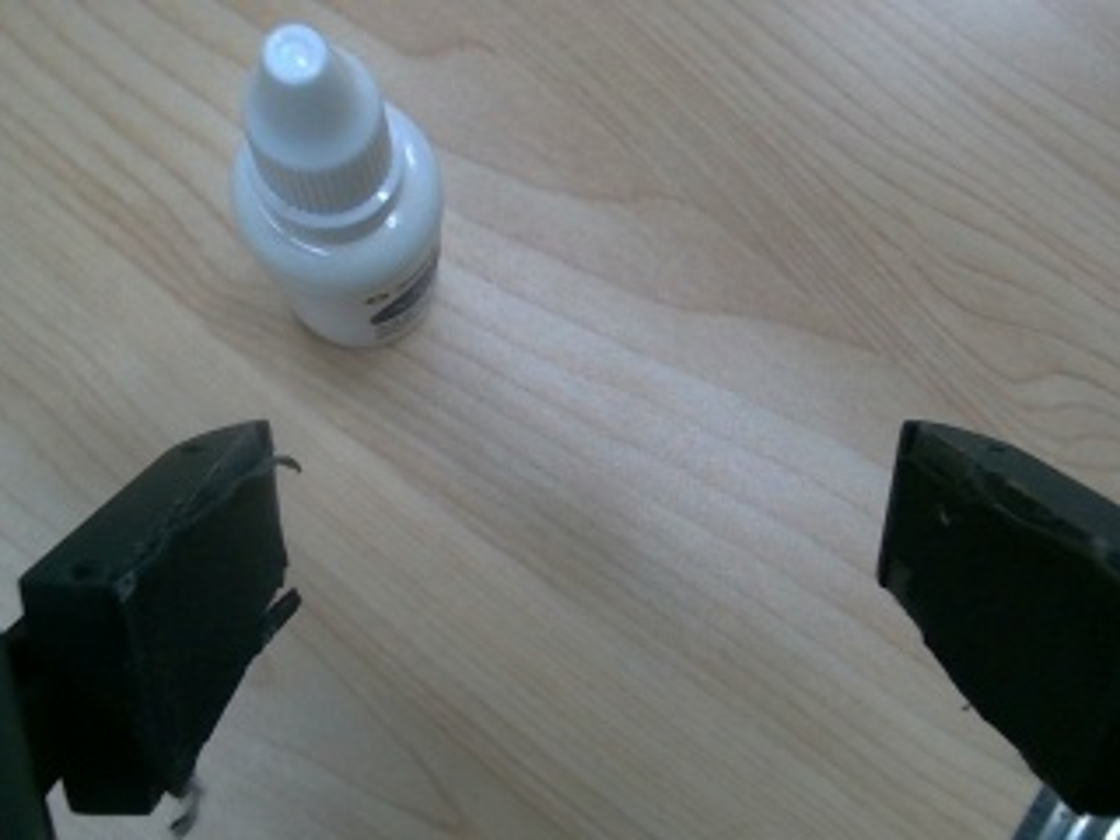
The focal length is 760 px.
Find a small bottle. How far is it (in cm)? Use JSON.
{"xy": [337, 201], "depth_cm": 9.5}
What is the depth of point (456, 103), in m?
0.16
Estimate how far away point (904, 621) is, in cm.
16.4
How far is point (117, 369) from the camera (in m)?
0.15
